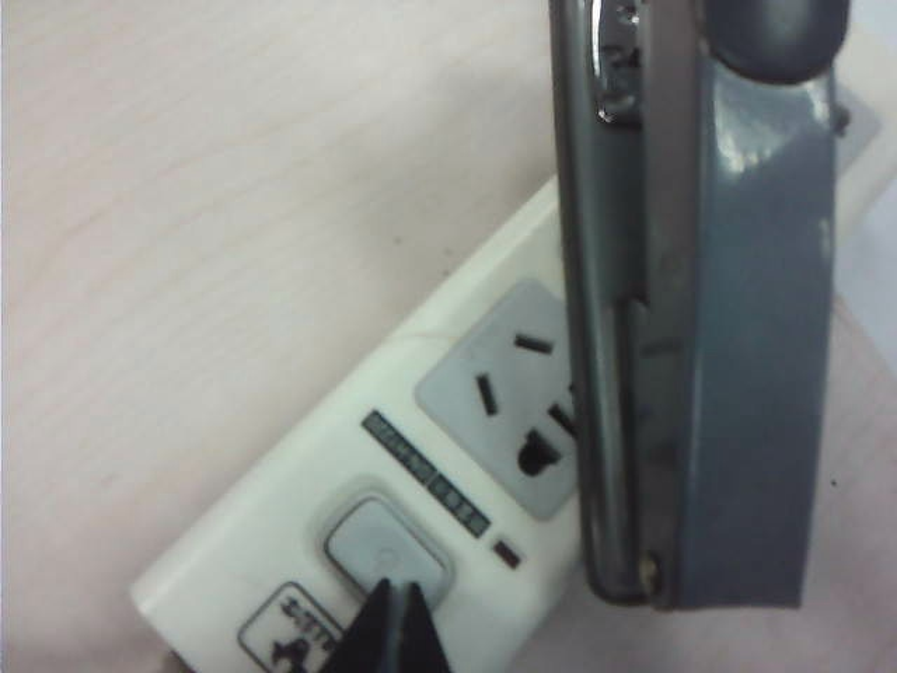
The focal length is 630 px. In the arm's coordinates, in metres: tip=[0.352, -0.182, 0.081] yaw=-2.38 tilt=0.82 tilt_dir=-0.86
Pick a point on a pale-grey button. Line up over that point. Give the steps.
Pale-grey button: at (381, 539)
Where the gripper would land: (400, 587)
Error right in the image ≈ -0.004 m
Error up in the image ≈ 0.008 m
Image right, in the arm's axes = (cos(yaw), sin(yaw)) = (cos(-2.38), sin(-2.38)) = (-0.724, -0.690)
Image up, in the arm's axes = (-sin(yaw), cos(yaw)) = (0.690, -0.724)
Move = error right × image right + error up × image up = -0.004 × (-0.724, -0.690) + 0.008 × (0.690, -0.724) = (0.008, -0.003) m
Target = tip + move = (0.352, -0.182) + (0.008, -0.003) = (0.360, -0.185) m
Distance to move = √(0.008² + (-0.003)²) = 0.009 m
Lined up to begin with (within 0.02 m)? 0.009 < 0.02, so yes
